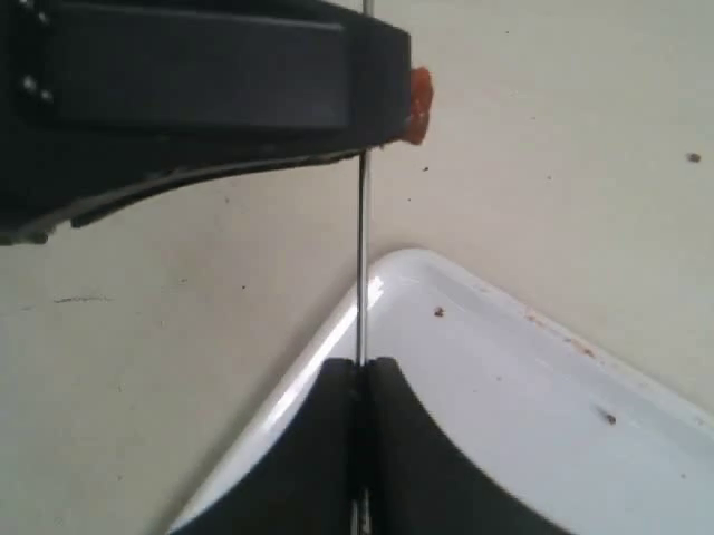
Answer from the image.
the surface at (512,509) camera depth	6.5 cm
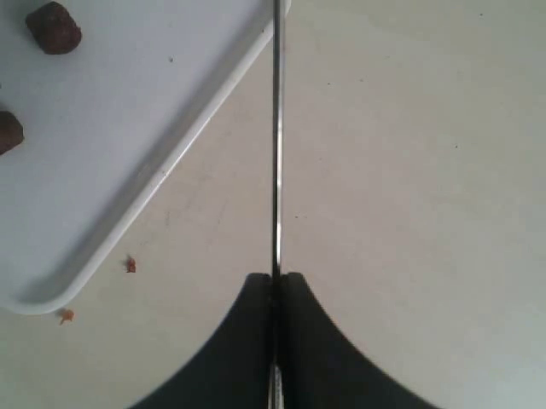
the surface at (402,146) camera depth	26.6 cm
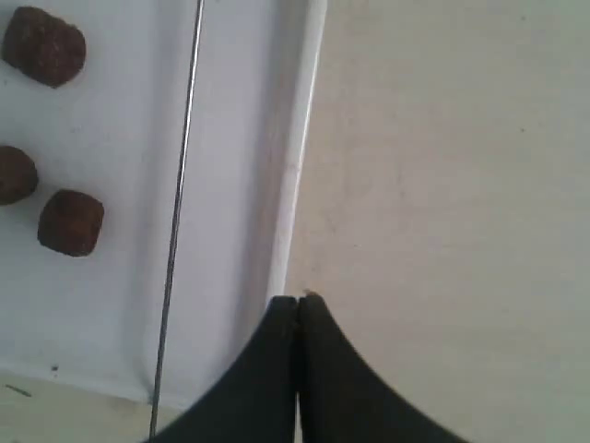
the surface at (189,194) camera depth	18.7 cm
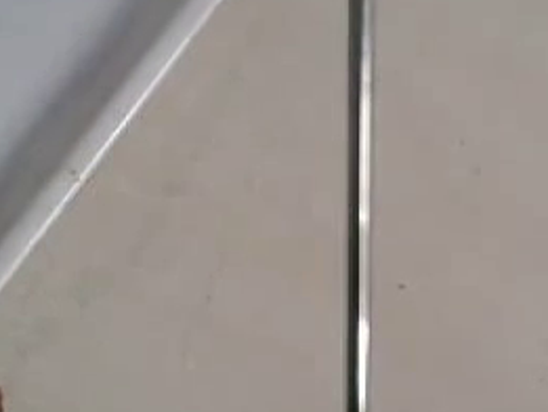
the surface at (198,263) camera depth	26.0 cm
